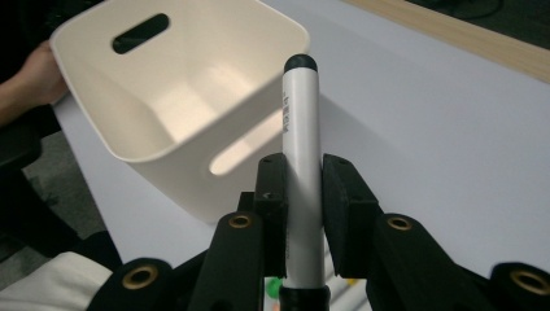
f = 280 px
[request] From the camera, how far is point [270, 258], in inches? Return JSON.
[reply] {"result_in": 2.9}
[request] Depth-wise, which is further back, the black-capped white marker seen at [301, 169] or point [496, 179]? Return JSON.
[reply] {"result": "point [496, 179]"}
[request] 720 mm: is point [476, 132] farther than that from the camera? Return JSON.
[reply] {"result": false}
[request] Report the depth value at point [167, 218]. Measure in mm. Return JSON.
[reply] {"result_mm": 326}
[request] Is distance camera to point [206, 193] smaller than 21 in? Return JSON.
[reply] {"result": true}
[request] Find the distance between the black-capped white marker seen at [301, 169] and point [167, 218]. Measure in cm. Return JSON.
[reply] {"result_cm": 27.5}
